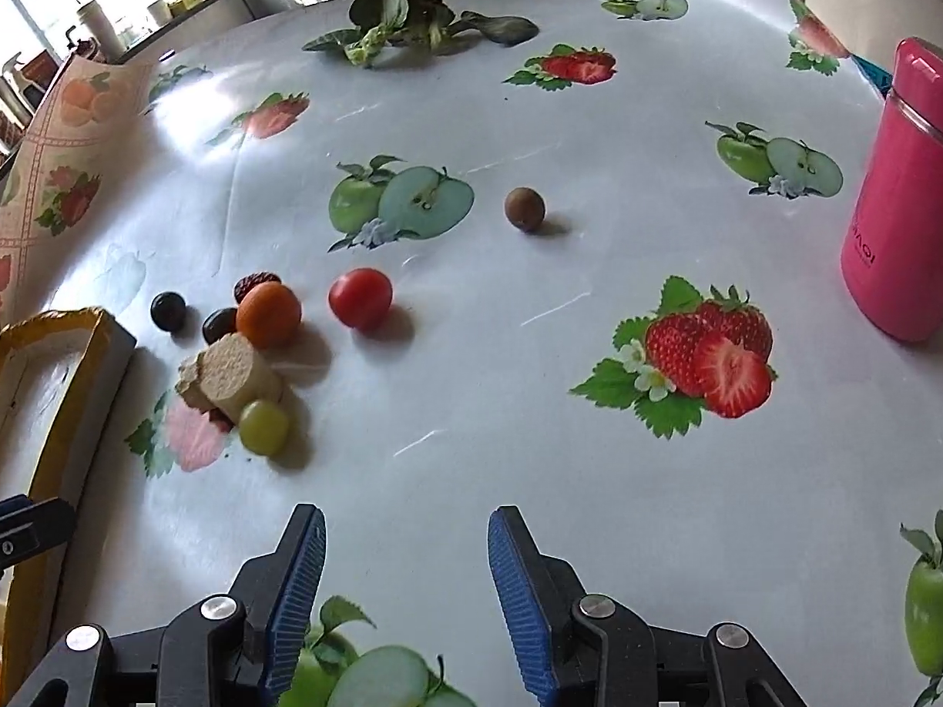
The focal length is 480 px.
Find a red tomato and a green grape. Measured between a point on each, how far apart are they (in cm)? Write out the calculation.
Red tomato: at (358, 297), depth ~ 22.4 cm
Green grape: at (264, 423), depth ~ 20.7 cm
Difference in the image plane ~ 7.2 cm
Depth difference = 22.4 - 20.7 = 1.7 cm
Straight-line distance = sqrt(difference in the image plane**2 + depth difference**2) = sqrt(7.2**2 + 1.7**2) = 7.4 cm
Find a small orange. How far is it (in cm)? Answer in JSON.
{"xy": [268, 315], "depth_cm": 23.3}
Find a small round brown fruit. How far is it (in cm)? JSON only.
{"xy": [525, 207], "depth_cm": 22.3}
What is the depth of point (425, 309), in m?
0.23
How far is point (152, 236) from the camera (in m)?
0.34
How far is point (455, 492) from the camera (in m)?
0.18
